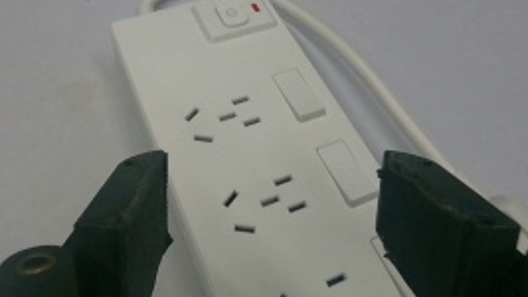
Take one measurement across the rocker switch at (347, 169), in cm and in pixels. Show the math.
Actual size ≈ 2.9 cm
Edges: (332, 143), (365, 201)
Size in the image = √((365 − 332)² + (201 − 143)²) = 67 px
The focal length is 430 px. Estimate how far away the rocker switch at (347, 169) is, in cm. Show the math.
Distance = focal length × actual size / size in the image = 430 × 2.9 / 67 = 18.6 cm
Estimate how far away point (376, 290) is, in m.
0.156
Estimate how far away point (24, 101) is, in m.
0.220
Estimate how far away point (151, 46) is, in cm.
21.2
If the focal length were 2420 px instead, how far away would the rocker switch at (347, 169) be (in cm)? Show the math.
Distance = focal length × actual size / size in the image = 2420 × 2.9 / 67 = 104.7 cm
